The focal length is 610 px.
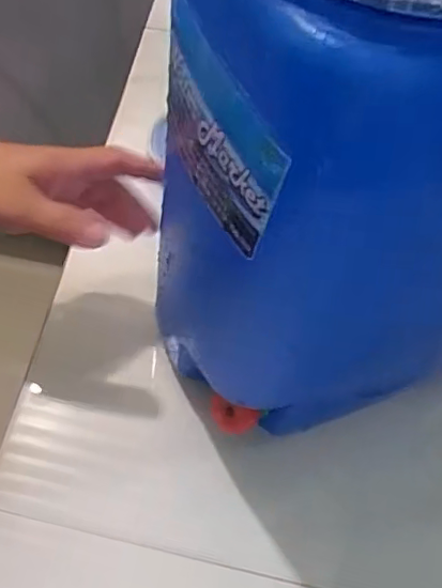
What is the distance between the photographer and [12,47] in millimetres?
1021

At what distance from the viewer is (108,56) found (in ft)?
3.19

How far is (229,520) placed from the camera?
0.49m

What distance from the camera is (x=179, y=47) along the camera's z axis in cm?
26.9

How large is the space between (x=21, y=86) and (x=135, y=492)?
0.84 meters

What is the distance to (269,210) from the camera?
9.70 inches

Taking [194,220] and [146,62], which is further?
[146,62]

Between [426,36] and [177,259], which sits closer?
[426,36]

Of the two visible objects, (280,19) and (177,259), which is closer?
(280,19)

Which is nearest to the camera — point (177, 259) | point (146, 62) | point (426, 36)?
point (426, 36)

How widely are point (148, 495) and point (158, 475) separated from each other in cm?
1.9

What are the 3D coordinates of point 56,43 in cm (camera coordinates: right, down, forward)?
(-27.8, -41.9, 99.1)

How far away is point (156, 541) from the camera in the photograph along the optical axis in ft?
1.54

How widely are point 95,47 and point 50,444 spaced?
0.71m

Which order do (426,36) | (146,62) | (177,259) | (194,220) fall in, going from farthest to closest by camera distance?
1. (146,62)
2. (177,259)
3. (194,220)
4. (426,36)

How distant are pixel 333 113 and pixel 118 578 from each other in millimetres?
382

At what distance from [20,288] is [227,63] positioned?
1.30 m

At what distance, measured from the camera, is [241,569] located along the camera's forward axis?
470 millimetres

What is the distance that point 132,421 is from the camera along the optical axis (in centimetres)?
51.4

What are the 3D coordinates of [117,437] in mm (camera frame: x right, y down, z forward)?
(-90, 123, 509)

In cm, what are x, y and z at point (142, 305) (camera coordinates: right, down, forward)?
(-8.2, 1.2, 61.6)

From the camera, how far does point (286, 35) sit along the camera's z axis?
19.9 cm

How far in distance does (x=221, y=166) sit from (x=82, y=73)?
2.796 feet
